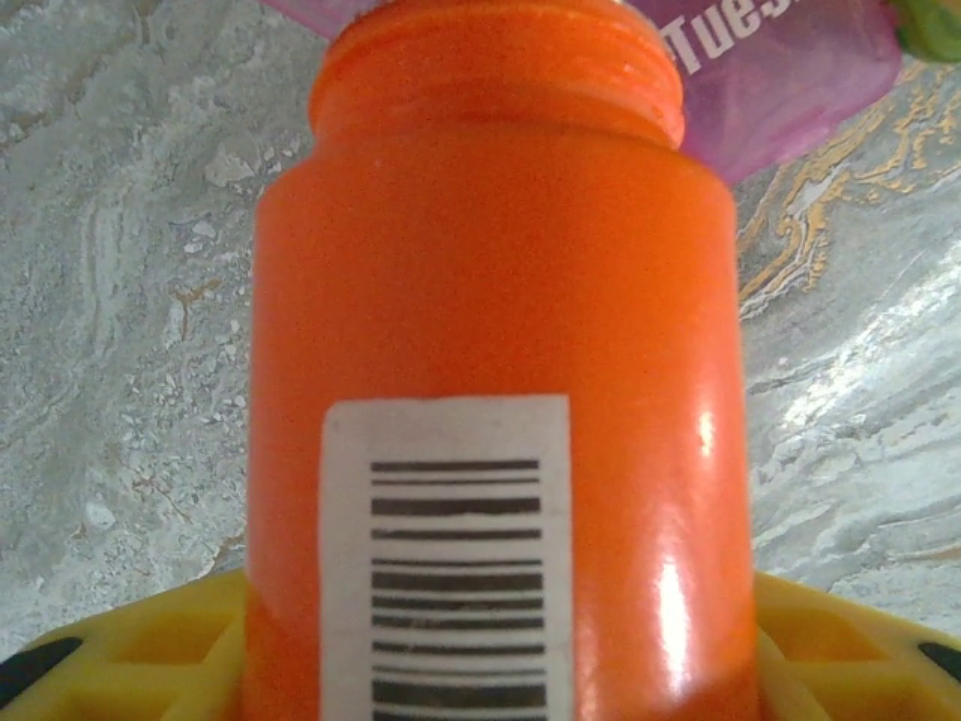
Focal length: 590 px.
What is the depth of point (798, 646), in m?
0.071
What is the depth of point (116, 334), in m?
0.149
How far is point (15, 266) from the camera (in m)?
0.146
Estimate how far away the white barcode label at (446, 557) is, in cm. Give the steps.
True size ≈ 2.4 cm
Edge pixels: (320, 557), (572, 557)
Size in pixels = 572 - 320 = 252 px
Distance from the camera = focal length × true size / size in pixels = 590 × 2.4 / 252 = 5.6 cm
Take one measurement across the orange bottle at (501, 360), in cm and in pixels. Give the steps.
True size ≈ 5.5 cm
Edge pixels: (253, 360), (741, 360)
Size in pixels = 741 - 253 = 488 px
